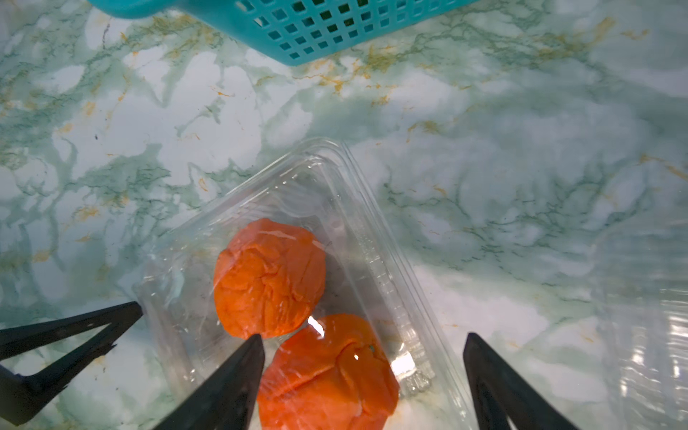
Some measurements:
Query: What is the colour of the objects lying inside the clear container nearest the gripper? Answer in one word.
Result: Orange
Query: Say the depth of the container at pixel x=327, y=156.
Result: The depth is 18.4 cm.
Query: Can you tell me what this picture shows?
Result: A gripper's dark fingers hover over a clear plastic container with two orange, rounded, wrinkled objects in it, on a marble-patterned surface with a teal perforated basket, another clear plastic item and a black pronged object at the edges.
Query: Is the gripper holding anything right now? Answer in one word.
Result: Nothing
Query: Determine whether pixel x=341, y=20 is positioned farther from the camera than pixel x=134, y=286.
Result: No
